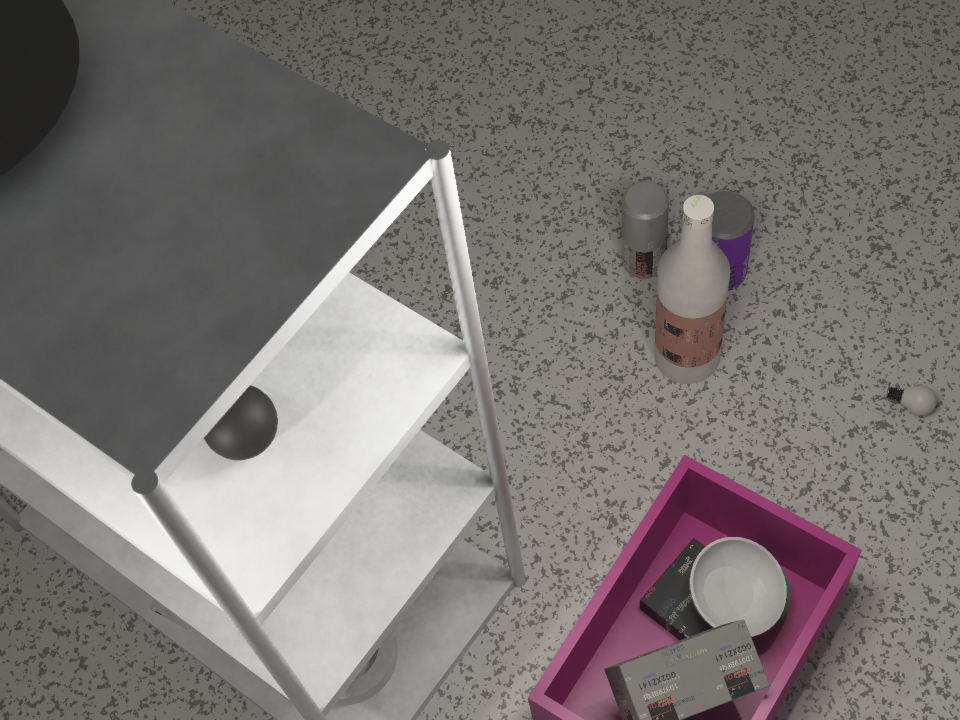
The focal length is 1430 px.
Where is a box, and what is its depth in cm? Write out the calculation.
Location: (688, 675)
Edges: (617, 703), (756, 651)
Span in pixels = √((756 − 617)² + (703 − 651)²) = 148 px
Physical span ≈ 14.0 cm
Distance = focal length × physical span ÷ span in pixels = 1430 × 14.0 ÷ 148 = 135.3 cm
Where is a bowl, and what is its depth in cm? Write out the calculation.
Location: (738, 584)
Edges: (690, 574), (786, 594)
Span in pixels = √((786 − 690)² + (594 − 574)²) = 98 px
Physical span ≈ 9.9 cm
Distance = focal length × physical span ÷ span in pixels = 1430 × 9.9 ÷ 98 = 144.5 cm
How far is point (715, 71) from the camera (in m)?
1.870
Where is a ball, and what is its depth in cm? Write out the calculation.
Location: (245, 427)
Edges: (223, 456), (271, 401)
Span in pixels = √((271 − 223)² + (456 − 401)²) = 73 px
Physical span ≈ 5.3 cm
Distance = focal length × physical span ÷ span in pixels = 1430 × 5.3 ÷ 73 = 103.8 cm
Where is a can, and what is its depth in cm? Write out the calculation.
Location: (644, 228)
Edges: (622, 230), (667, 230)
Span in pixels = 667 − 622 = 45 px
Physical span ≈ 5.1 cm
Distance = focal length × physical span ÷ span in pixels = 1430 × 5.1 ÷ 45 = 162.1 cm
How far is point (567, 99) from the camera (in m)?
1.870
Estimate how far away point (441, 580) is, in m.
1.547
